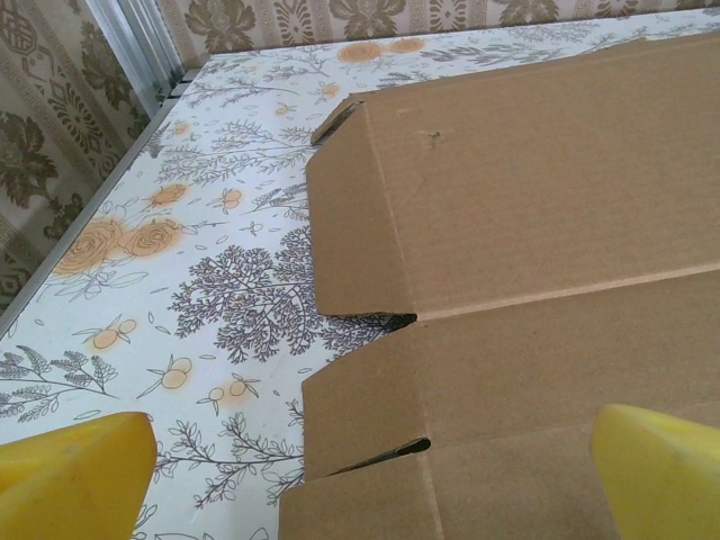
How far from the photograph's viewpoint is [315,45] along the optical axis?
1.316ft

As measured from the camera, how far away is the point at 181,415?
17.6 cm

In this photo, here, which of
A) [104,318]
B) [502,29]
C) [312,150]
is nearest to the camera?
[104,318]

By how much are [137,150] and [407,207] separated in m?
0.234

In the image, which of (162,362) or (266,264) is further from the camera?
(266,264)

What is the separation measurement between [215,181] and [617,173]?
227mm

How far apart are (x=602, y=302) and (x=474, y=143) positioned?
10.3cm

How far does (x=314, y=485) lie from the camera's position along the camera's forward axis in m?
0.146

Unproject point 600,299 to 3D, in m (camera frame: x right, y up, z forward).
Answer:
(0.088, -0.011, 0.161)

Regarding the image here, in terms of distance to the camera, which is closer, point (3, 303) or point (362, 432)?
point (362, 432)

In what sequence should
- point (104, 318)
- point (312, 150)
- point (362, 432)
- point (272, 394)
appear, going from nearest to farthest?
point (362, 432) < point (272, 394) < point (104, 318) < point (312, 150)

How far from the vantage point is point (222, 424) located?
0.564 feet

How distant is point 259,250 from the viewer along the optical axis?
0.233 metres

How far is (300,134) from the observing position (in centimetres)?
30.3

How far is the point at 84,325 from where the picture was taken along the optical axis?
0.215 m

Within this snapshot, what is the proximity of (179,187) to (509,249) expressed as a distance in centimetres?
21.0

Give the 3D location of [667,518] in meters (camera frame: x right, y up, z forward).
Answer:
(0.051, -0.042, 0.073)

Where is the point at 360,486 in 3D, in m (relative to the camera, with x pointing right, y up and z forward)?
(-0.001, -0.068, 0.137)

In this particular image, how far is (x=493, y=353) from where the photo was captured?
0.153 meters

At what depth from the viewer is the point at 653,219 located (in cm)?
18.1

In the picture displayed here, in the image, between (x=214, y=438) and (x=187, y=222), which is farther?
(x=187, y=222)

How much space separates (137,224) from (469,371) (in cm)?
21.5

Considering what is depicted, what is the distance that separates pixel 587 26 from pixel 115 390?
0.420 m
